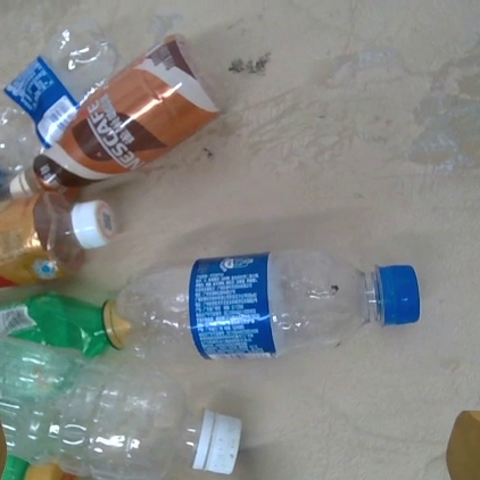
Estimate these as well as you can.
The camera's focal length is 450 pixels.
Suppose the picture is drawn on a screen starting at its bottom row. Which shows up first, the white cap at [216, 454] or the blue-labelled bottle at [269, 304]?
the white cap
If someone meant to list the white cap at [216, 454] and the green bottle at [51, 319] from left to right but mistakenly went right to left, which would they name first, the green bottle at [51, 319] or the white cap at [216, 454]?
the white cap
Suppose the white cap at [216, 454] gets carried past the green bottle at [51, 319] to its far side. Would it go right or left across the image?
left
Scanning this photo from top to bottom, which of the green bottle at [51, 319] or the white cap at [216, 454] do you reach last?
the white cap
